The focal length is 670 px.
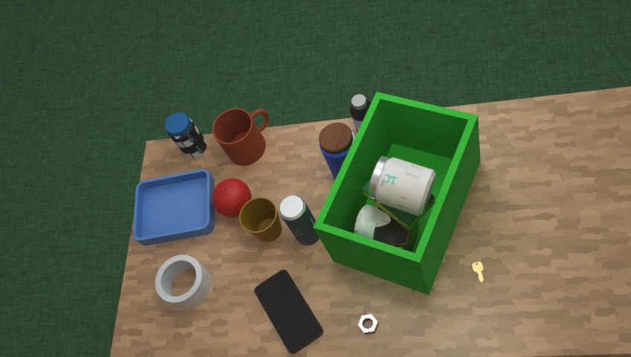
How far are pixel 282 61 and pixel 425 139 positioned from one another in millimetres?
1180

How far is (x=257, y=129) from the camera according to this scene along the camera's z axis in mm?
1450

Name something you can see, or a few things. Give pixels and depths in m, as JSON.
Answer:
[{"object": "cup", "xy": [260, 219], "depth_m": 1.401}, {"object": "phone", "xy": [288, 312], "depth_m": 1.295}, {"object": "tray", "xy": [174, 207], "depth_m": 1.478}, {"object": "nut", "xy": [365, 319], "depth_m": 1.248}]

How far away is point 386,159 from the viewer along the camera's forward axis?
46.28 inches

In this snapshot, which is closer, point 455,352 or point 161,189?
point 455,352

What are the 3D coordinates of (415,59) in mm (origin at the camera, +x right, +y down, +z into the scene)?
(341, -407, 2285)

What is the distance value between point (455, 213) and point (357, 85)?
1.098 m

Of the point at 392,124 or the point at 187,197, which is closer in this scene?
the point at 392,124

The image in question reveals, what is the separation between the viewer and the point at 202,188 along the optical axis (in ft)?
4.871

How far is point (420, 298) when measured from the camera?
1.253 m

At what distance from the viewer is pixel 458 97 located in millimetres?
2172

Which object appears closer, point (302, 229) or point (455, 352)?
point (455, 352)

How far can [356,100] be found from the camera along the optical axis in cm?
137.4

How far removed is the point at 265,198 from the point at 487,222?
1.440 ft

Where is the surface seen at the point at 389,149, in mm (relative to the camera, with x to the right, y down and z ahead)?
(156, -62, 1415)

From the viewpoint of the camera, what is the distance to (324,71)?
7.722 feet

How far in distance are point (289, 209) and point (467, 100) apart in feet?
3.600

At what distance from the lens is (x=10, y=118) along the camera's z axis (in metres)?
2.617
